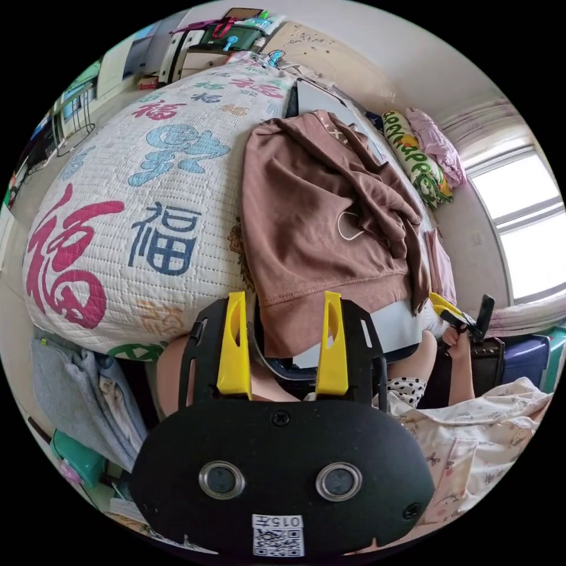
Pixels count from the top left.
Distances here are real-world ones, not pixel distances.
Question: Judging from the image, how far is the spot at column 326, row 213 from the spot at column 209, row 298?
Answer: 21.2 cm

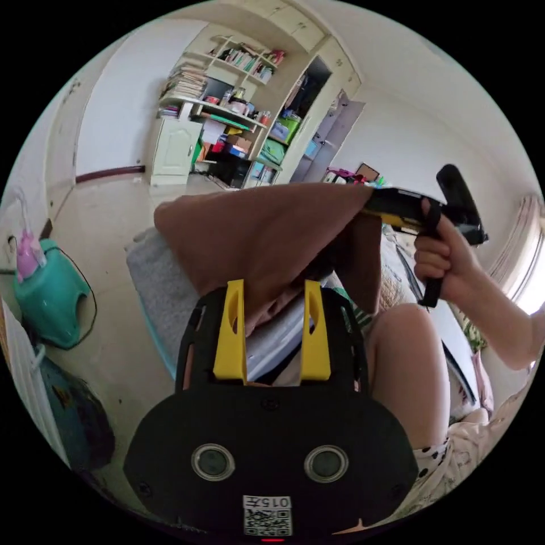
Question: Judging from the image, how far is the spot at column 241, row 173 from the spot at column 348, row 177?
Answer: 185.8 cm

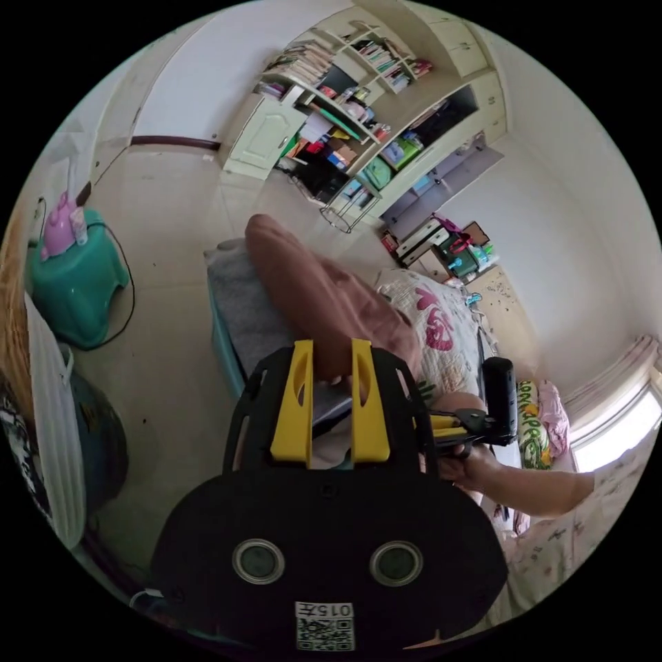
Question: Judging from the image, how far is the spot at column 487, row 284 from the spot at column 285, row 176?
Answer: 348.8 cm

